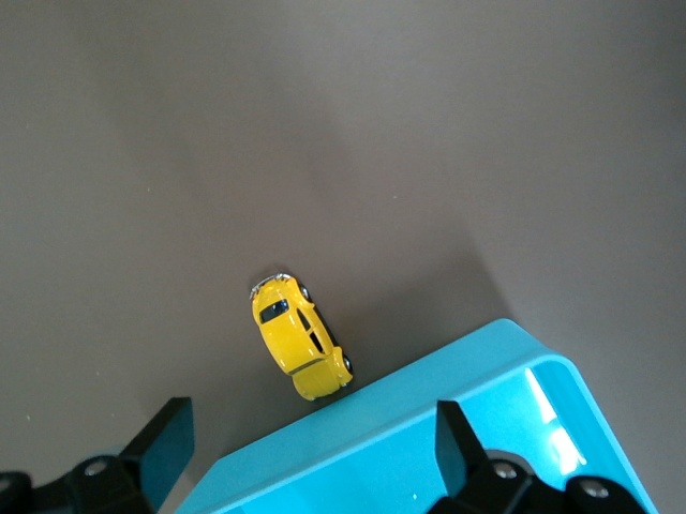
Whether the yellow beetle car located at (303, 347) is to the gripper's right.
no

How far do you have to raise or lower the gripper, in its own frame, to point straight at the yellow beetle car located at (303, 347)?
Move 0.026 metres down.

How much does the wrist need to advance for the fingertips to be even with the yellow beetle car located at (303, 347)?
Roughly 0.153 metres ahead of the tips.

